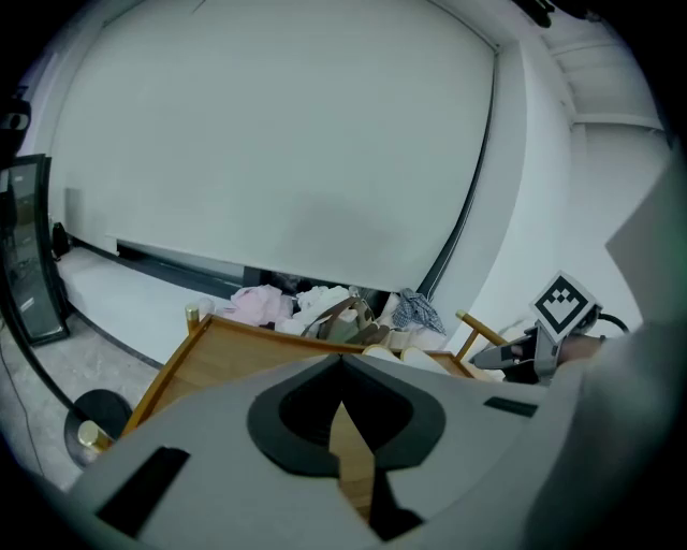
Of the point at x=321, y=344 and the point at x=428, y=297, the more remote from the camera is the point at x=428, y=297.
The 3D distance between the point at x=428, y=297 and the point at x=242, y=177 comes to 1019 mm.
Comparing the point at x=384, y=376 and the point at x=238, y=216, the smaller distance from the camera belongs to the point at x=384, y=376.
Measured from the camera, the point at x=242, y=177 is 468 mm away.
